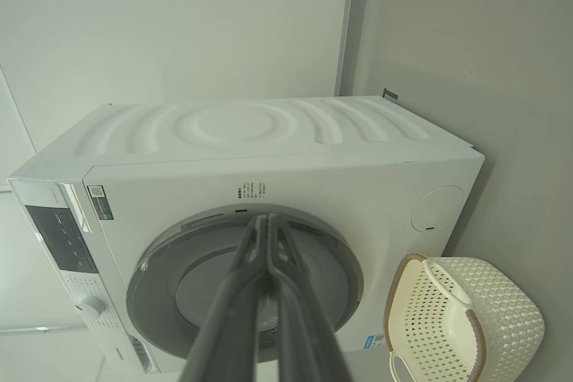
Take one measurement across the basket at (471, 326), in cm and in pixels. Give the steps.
Physical size ≈ 30.1 cm
Endpoints: (384, 326), (544, 326)
Size in pixels = 544 − 384 = 160 px
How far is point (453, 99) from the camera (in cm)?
59.6
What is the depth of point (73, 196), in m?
0.42
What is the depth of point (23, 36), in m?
0.84
